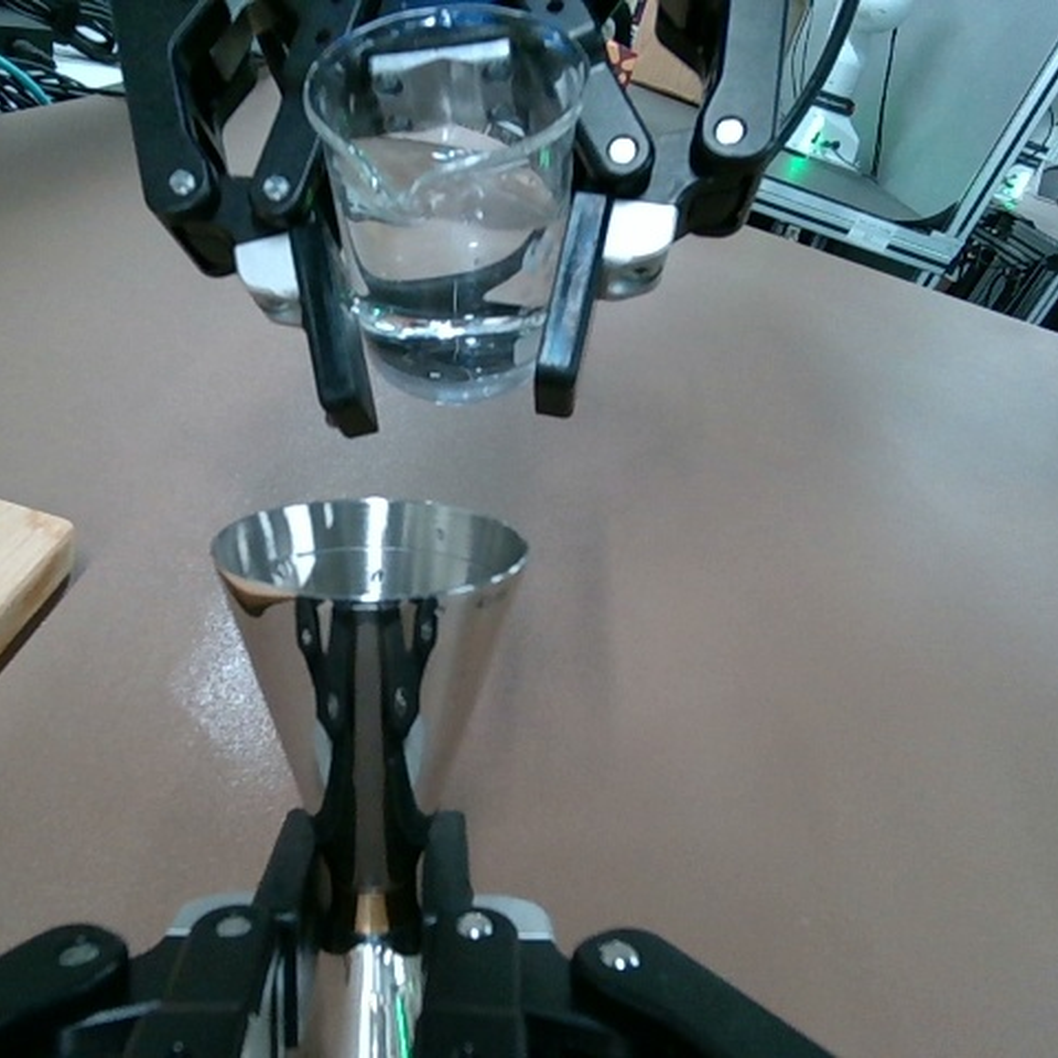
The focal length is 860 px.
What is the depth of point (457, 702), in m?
0.125
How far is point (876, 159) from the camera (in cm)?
219.3
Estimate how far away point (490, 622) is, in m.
0.123
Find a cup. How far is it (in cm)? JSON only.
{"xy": [444, 109], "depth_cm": 16.4}
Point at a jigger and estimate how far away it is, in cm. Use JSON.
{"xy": [369, 605], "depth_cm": 11.1}
